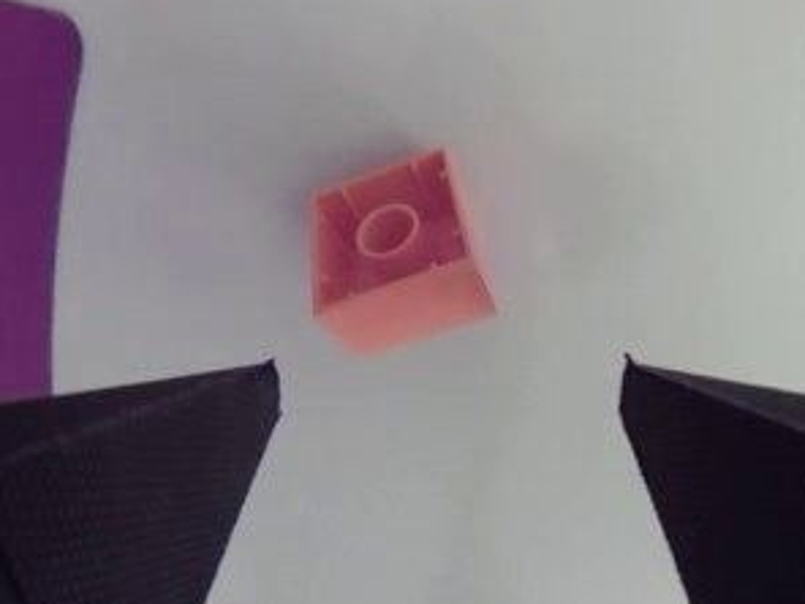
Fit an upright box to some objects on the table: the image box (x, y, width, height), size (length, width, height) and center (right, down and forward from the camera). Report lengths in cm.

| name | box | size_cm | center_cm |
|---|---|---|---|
| pink plastic block | [313, 150, 185, 204] | [3.2, 3.2, 3.5] | [-0.1, -1.1, 12.7] |

